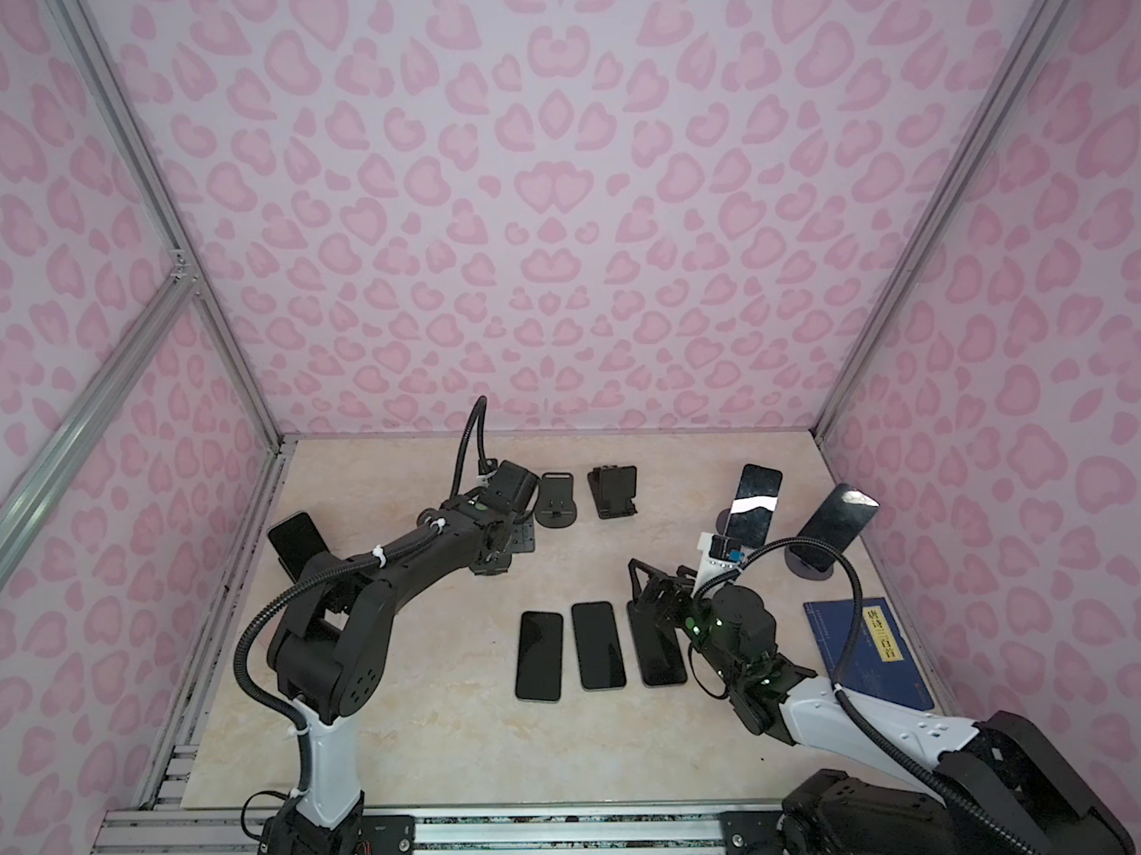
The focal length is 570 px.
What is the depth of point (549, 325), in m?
1.066
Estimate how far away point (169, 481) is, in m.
0.924
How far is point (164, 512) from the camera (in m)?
0.913
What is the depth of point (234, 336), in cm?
105.5
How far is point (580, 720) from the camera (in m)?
0.860
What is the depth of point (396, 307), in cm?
103.2
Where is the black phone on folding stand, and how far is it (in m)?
(656, 641), 1.022 m
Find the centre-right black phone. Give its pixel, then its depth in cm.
(599, 641), 92.9 cm
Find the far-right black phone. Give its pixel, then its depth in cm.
(839, 519), 94.2 cm
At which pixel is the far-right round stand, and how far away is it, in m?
(800, 567), 1.026 m
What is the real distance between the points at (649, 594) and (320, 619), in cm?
42.4
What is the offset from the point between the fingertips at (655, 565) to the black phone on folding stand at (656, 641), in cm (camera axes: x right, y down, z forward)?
4.1, 15.9, 16.0
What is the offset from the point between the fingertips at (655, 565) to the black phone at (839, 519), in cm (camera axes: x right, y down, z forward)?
32.1, -6.3, 8.0
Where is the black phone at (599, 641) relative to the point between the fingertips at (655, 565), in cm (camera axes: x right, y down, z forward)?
-7.5, 13.4, 6.6
